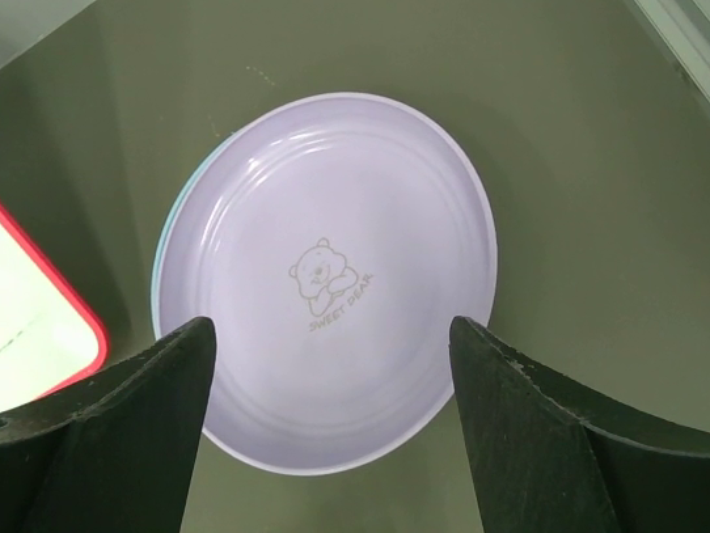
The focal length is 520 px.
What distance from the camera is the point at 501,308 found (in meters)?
0.26

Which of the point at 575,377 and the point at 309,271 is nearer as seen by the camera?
the point at 575,377

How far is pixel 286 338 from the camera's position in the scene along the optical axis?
0.29 meters

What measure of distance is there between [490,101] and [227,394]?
22.0cm

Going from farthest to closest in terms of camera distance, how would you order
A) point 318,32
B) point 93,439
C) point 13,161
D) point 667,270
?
point 13,161
point 318,32
point 667,270
point 93,439

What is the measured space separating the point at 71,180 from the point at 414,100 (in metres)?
0.27

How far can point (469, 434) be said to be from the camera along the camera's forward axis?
126 millimetres

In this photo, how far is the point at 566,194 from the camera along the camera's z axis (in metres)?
0.26

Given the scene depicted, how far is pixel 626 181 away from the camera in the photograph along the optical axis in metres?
0.26

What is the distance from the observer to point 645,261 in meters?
0.24

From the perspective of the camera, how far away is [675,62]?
259 millimetres

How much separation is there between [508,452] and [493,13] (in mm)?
275

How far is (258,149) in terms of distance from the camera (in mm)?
305

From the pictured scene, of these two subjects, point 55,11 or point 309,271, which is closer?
point 309,271

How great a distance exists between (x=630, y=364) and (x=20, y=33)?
0.52 meters

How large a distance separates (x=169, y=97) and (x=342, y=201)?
0.18 m

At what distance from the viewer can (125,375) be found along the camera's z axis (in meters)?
0.10

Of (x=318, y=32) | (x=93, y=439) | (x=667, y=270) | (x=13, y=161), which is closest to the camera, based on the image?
(x=93, y=439)

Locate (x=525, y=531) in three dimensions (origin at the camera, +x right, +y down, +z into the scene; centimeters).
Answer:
(3.0, 4.6, 9.0)

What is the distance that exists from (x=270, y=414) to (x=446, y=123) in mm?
189

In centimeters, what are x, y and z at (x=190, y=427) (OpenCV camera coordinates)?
(-4.0, 3.9, 12.3)

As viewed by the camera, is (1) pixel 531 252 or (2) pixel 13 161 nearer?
(1) pixel 531 252

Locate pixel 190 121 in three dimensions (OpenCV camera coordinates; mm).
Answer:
(-117, -103, 360)
